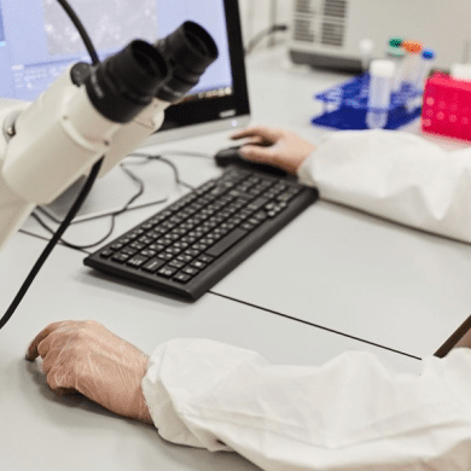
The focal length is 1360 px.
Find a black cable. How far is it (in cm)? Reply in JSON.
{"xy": [92, 58], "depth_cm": 99.9}
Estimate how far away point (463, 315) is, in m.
1.277
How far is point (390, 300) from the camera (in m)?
1.307
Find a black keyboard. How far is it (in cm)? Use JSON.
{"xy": [204, 231], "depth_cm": 141.2}
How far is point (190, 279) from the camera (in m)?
1.297
